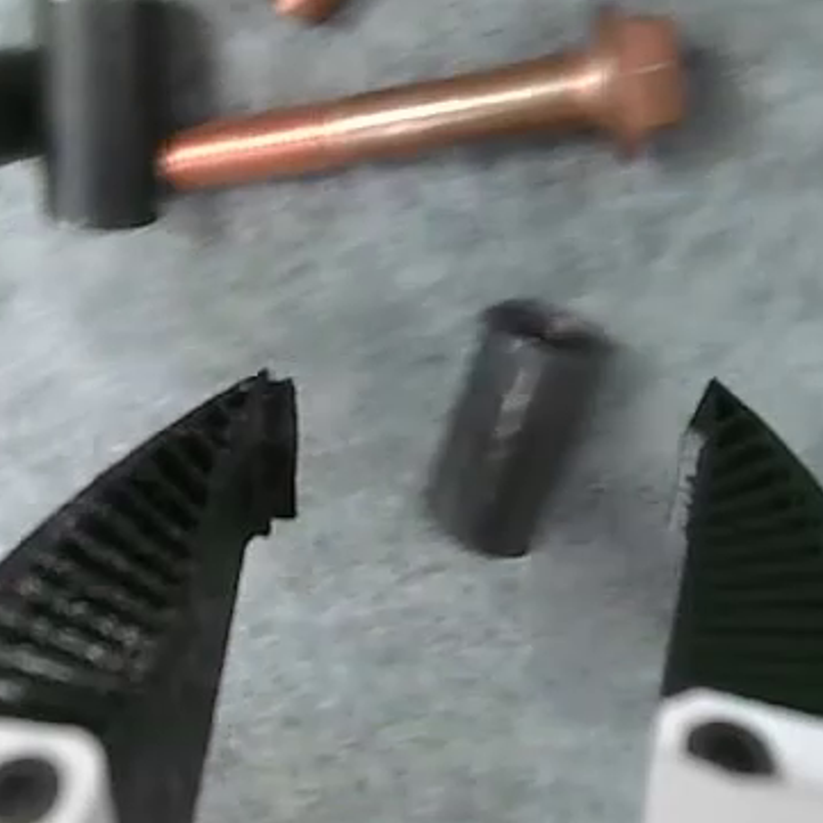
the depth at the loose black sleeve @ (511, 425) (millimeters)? around 141 millimeters
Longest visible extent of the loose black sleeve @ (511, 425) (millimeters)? around 36 millimeters
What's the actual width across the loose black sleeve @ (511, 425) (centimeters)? around 1.8 centimeters
